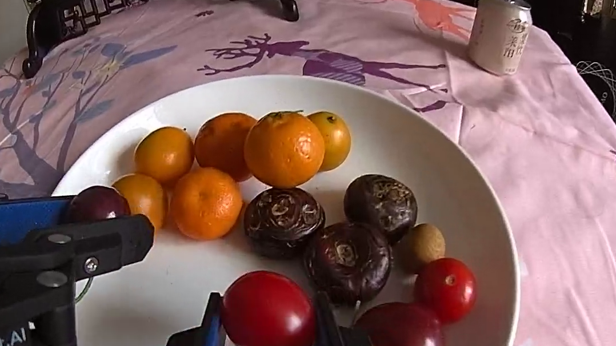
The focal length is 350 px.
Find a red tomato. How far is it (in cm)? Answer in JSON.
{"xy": [267, 314], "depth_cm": 10.2}
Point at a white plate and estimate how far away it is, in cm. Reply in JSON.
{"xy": [131, 312], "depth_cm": 16.7}
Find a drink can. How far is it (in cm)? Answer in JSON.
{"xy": [502, 23], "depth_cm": 26.2}
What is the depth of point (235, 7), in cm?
42.9
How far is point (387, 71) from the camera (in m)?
0.30
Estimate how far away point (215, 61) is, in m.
0.32
